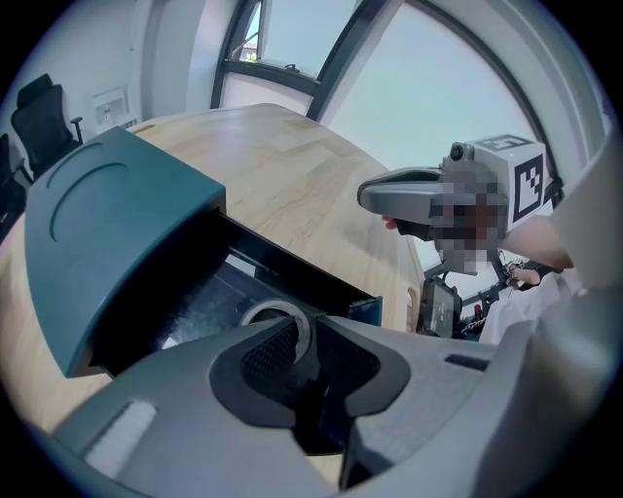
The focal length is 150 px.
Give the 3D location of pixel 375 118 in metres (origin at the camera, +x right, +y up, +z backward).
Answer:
(0.416, 0.837, -0.728)

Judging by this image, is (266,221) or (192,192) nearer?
(192,192)

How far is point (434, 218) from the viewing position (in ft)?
0.344

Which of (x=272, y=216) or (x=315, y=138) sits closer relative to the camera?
(x=272, y=216)

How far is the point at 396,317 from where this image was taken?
183 millimetres

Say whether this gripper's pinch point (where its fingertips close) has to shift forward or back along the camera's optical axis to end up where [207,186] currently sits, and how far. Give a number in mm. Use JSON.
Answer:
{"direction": "back", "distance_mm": 24}

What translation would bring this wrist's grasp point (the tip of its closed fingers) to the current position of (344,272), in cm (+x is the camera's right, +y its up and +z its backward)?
(3.5, 2.0, -7.6)

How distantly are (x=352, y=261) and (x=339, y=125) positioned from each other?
1.083 metres

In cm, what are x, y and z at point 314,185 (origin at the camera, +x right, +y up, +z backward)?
(0.7, 11.7, -26.6)

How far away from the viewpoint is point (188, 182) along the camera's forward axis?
0.266 ft

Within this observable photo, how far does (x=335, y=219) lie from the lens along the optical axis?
23.5 centimetres

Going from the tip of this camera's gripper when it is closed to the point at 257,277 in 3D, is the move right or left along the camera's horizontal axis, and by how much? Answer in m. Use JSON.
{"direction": "left", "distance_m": 0.059}

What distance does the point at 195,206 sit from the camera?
7.6 centimetres

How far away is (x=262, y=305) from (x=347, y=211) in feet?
0.710

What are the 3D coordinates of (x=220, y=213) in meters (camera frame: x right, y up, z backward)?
(-0.069, 0.025, -0.100)

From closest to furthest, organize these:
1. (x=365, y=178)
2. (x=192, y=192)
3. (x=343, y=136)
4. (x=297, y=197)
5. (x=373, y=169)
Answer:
1. (x=192, y=192)
2. (x=297, y=197)
3. (x=365, y=178)
4. (x=373, y=169)
5. (x=343, y=136)

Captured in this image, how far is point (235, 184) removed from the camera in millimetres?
189

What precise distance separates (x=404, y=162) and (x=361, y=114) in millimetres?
444

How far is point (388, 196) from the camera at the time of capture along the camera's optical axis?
11.6 centimetres

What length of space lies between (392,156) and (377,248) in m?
1.001

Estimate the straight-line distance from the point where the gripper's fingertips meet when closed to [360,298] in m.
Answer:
0.043

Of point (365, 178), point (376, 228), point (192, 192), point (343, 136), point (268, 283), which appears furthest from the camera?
point (343, 136)

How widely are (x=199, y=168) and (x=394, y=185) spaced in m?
0.260

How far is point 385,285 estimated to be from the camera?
205 millimetres

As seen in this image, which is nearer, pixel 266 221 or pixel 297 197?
pixel 266 221

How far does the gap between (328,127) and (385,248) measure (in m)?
1.054

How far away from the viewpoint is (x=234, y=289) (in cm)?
12.0
